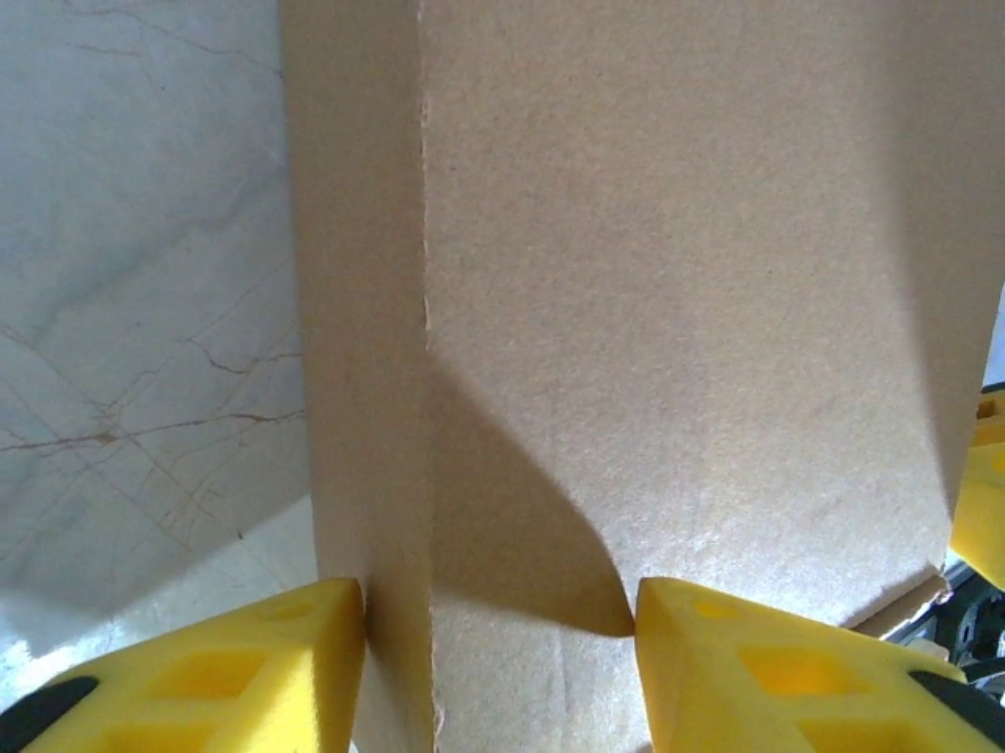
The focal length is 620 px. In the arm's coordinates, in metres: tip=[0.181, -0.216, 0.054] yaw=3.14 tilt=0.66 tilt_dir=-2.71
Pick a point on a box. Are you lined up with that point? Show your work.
Box: pixel (654, 265)
Where the gripper would land if it went straight down: (498, 611)
Offset right in the picture ≈ 0.019 m
Offset up in the picture ≈ 0.051 m
Picture right, in the arm's axes = (cos(yaw), sin(yaw)) = (cos(3.14), sin(3.14)) = (-1.000, 0.002)
Picture up, in the arm's axes = (-sin(yaw), cos(yaw)) = (-0.002, -1.000)
Move = offset right × picture right + offset up × picture up = 0.019 × (-1.000, 0.002) + 0.051 × (-0.002, -1.000) = (-0.019, -0.051) m
Target = tip + move = (0.181, -0.216) + (-0.019, -0.051) = (0.162, -0.267) m
Distance to move = √((-0.019)² + (-0.051)²) = 0.054 m
Lined up (within 0.02 m)? 0.054 ≥ 0.02, so no
